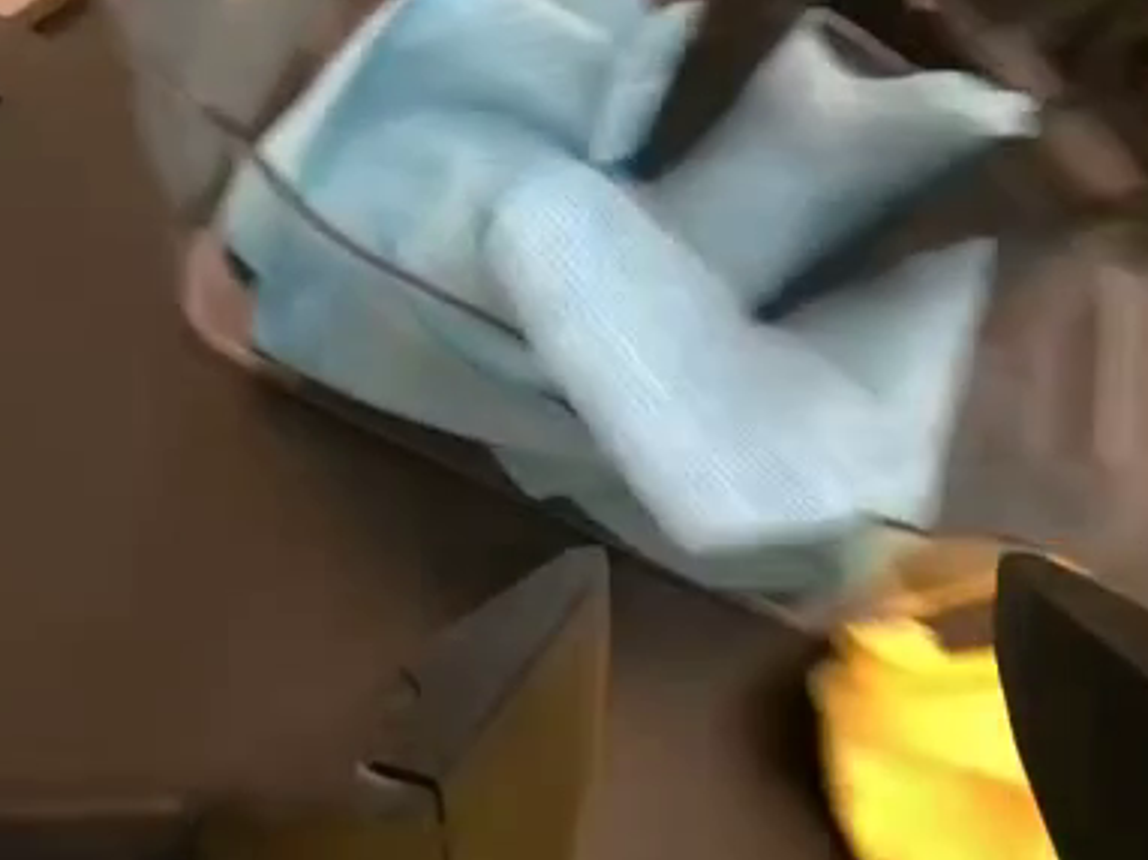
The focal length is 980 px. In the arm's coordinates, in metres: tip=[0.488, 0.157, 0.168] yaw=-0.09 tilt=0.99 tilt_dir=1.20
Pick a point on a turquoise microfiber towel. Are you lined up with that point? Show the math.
Turquoise microfiber towel: pixel (740, 437)
Where the gripper would land, going straight down: (493, 837)
Error right in the picture ≈ 0.027 m
Error up in the picture ≈ 0.070 m
Picture right, in the arm's axes = (cos(yaw), sin(yaw)) = (cos(-0.09), sin(-0.09)) = (0.996, -0.090)
Picture up, in the arm's axes = (-sin(yaw), cos(yaw)) = (0.090, 0.996)
Move = error right × picture right + error up × picture up = 0.027 × (0.996, -0.090) + 0.070 × (0.090, 0.996) = (0.033, 0.067) m
Goal = tip + move = (0.488, 0.157) + (0.033, 0.067) = (0.521, 0.224) m
Distance to move = √(0.033² + 0.067²) = 0.075 m
Lined up (within 0.02 m)? 0.075 ≥ 0.02, so no
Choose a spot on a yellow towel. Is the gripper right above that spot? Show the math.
Yellow towel: pixel (933, 801)
Where the gripper would land, going straight down: (493, 837)
Error right in the picture ≈ 0.111 m
Error up in the picture ≈ 0.012 m
Picture right, in the arm's axes = (cos(yaw), sin(yaw)) = (cos(-0.09), sin(-0.09)) = (0.996, -0.090)
Picture up, in the arm's axes = (-sin(yaw), cos(yaw)) = (0.090, 0.996)
Move = error right × picture right + error up × picture up = 0.111 × (0.996, -0.090) + 0.012 × (0.090, 0.996) = (0.112, 0.002) m
Goal = tip + move = (0.488, 0.157) + (0.112, 0.002) = (0.600, 0.159) m
Distance to move = √(0.112² + 0.002²) = 0.112 m
Lined up (within 0.02 m)? 0.112 ≥ 0.02, so no
